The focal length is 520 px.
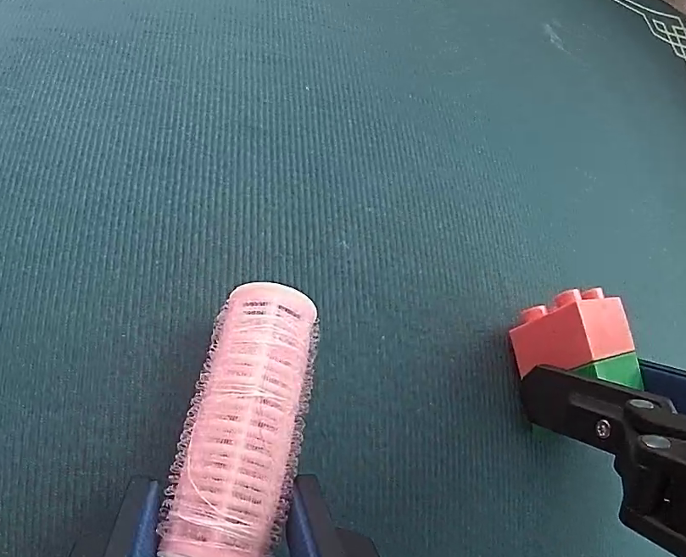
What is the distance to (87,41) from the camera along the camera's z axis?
0.574 feet

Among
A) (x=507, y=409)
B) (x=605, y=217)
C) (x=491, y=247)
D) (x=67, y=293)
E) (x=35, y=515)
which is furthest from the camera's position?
(x=605, y=217)

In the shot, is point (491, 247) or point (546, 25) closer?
point (491, 247)

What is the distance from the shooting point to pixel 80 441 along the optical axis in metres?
0.112

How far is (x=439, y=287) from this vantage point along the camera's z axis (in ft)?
0.539

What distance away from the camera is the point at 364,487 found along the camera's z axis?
12.9 cm

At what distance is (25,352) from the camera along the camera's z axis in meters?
0.117

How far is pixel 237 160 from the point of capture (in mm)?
162

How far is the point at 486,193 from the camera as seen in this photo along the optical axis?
0.190 m

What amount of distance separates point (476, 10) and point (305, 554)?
0.277 metres

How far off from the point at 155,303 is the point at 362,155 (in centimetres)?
8.9

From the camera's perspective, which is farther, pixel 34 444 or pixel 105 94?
pixel 105 94

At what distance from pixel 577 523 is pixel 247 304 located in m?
0.125

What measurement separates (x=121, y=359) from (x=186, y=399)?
0.020 meters

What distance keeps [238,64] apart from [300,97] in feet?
0.088

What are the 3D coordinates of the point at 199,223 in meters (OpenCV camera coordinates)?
(-0.041, -0.017, 0.149)

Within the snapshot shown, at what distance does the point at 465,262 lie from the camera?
0.172m

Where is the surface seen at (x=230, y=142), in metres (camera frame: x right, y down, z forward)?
(-0.035, -0.045, 0.165)

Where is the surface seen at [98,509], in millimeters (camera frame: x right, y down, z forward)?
(-57, 55, 105)

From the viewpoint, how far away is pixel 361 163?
0.178m

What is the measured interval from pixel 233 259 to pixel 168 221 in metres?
0.023

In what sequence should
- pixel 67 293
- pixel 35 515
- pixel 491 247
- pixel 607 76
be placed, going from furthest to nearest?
pixel 607 76 → pixel 491 247 → pixel 67 293 → pixel 35 515

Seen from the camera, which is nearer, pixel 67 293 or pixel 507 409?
pixel 67 293
